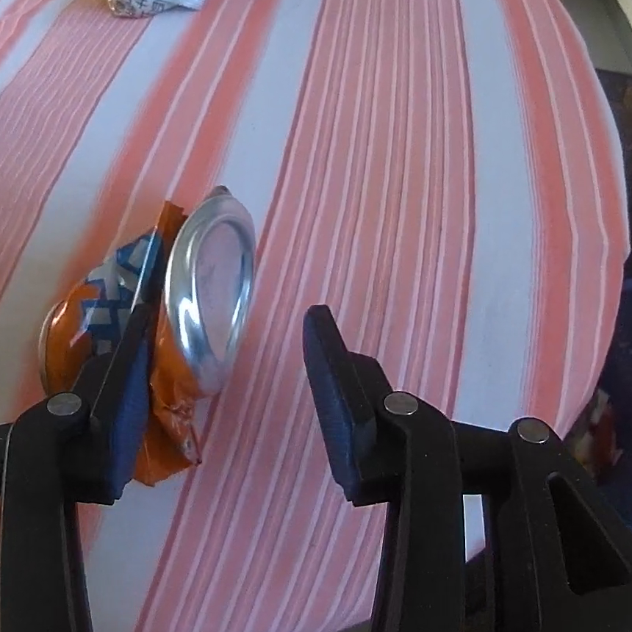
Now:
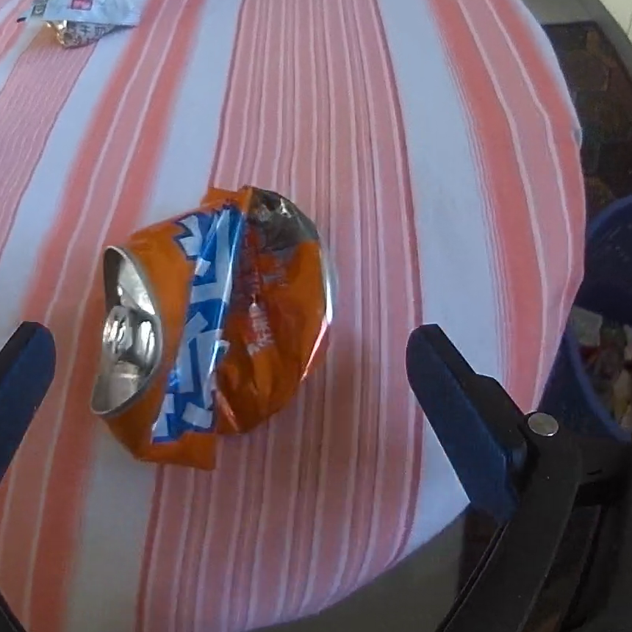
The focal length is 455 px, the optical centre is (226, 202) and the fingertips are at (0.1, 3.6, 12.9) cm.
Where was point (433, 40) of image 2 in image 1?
[516, 114]
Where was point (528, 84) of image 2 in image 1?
[595, 191]
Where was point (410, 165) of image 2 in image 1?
[472, 263]
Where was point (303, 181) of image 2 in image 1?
[365, 254]
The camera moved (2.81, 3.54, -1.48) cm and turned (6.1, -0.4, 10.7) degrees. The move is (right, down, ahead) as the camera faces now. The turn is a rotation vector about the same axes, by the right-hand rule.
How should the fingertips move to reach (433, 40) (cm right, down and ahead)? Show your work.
Match in image 1: (516, 114)
Lens distortion: large, but it has little effect on this depth
Corrected for the turn = (516, 114) rotated by (-6.1, 0.4, -10.7) degrees = (498, 111)
Shift in y = 111 - 40 = 71 px
Pixels from centre = 111 - 202 = -91 px
Depth = (focal length · move down - pixels from centre · move ahead) / shift = (455 · 3.54 - (-91) · (-1.48)) / 71 = (1610.7 - 134.68) / 71 = 1476.02 / 71 = 20.8 cm
Right of the camera ≈ 10.7 cm
Down from the camera ≈ -8.4 cm
Offset = (right, down, depth) - fingertips = (10.7, -8.4, 20.8) - (0.1, 3.6, 12.9) = (10.6, -12.0, 7.9) cm
Would closing now pinch that exact spot? no
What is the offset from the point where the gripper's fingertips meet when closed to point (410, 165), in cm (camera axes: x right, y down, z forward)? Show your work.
Match in image 1: (472, 263)
Lens distortion: large, but it has little effect on this depth
Corrected for the turn = (472, 263) rotated by (-6.1, 0.4, -10.7) degrees = (492, 265)
Shift in y = 265 - 165 = 100 px
Pixels from centre = 265 - 202 = 63 px
Depth = (focal length · move down - pixels from centre · move ahead) / shift = (455 · 3.54 - 63 · (-1.48)) / 100 = (1610.7 - (-93.24)) / 100 = 1703.94 / 100 = 17.0 cm
Right of the camera ≈ 7.3 cm
Down from the camera ≈ -1.5 cm
Offset = (right, down, depth) - fingertips = (7.3, -1.5, 17.0) - (0.1, 3.6, 12.9) = (7.2, -5.1, 4.1) cm
Would closing now pinch that exact spot? no
